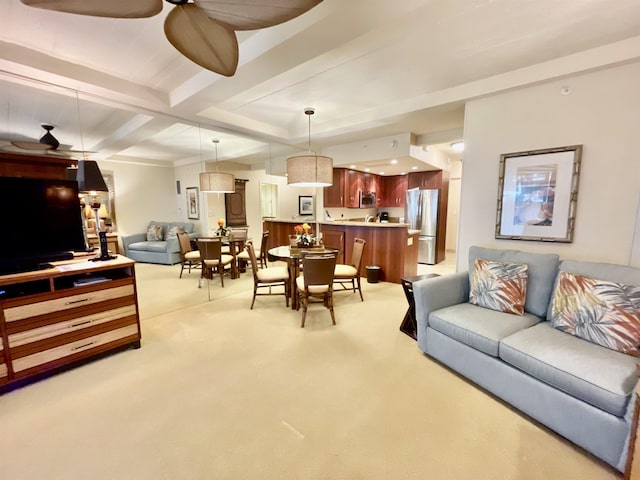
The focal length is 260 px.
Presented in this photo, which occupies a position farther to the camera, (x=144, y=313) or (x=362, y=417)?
(x=144, y=313)

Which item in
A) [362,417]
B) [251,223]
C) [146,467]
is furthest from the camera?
[251,223]

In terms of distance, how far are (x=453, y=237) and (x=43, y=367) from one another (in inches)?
331

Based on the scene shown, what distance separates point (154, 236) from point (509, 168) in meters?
4.25

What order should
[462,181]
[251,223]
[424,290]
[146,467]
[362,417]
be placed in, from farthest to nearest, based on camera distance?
[251,223] → [462,181] → [424,290] → [362,417] → [146,467]

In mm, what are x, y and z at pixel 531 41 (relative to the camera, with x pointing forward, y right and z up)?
(2133, 1714, 1608)

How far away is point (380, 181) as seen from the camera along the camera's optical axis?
7.23 m

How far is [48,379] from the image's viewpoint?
216cm

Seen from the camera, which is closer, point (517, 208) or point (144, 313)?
point (517, 208)

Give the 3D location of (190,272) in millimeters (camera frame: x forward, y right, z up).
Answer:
(4250, -2091, -525)

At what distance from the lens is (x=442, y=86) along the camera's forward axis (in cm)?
293

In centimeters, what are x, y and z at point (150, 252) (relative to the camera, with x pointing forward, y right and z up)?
(349, -224, -17)

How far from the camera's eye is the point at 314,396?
1.95 m

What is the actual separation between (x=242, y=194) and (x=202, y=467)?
11.5ft

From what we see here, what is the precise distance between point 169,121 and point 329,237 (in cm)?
329

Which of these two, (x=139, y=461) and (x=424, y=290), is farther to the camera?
(x=424, y=290)

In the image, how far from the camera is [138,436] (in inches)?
63.8

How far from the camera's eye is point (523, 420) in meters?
1.73

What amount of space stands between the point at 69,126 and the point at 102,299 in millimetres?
1860

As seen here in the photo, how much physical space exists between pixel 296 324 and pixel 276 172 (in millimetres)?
3007

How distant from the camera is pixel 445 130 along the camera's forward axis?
4.10 m

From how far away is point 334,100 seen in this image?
3.39 meters

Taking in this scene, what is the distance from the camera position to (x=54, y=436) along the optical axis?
1.62 meters
